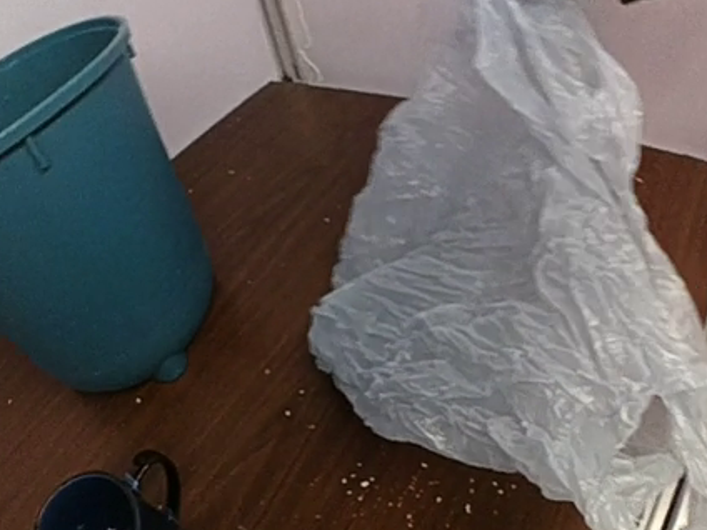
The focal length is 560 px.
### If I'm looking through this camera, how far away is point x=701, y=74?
Around 20.7 in.

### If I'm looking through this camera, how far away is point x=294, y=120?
Around 30.2 in.

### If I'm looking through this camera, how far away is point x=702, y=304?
Around 16.1 in.

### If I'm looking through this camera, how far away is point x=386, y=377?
Around 13.8 in.

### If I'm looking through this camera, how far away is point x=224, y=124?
Around 32.1 in.

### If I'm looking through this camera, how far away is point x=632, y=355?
Around 9.0 in.

